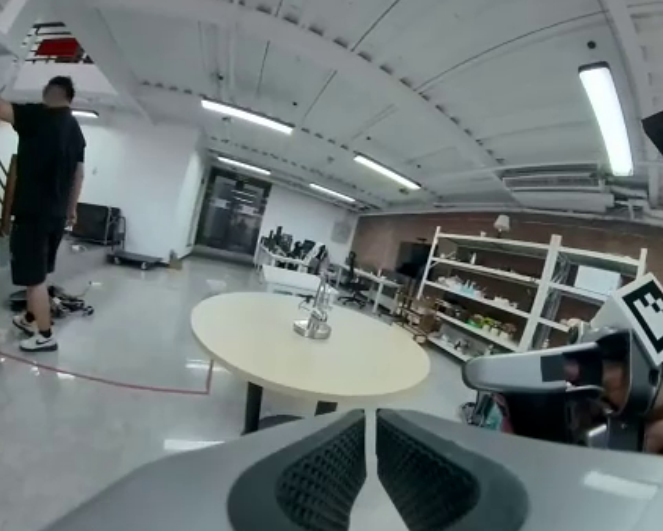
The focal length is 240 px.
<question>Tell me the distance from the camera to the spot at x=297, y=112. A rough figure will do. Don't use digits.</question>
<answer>three hundred twenty-nine centimetres</answer>
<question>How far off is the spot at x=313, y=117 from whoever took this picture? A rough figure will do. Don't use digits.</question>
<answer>three hundred thirty-three centimetres</answer>
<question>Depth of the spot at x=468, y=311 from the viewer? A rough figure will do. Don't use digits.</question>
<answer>three hundred thirty-four centimetres</answer>
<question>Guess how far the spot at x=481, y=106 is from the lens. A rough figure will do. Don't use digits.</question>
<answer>one hundred eighty-nine centimetres</answer>
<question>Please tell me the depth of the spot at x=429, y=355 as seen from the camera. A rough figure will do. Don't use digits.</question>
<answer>three hundred four centimetres</answer>
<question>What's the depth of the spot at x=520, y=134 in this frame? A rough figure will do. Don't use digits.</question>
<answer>one hundred ninety-five centimetres</answer>
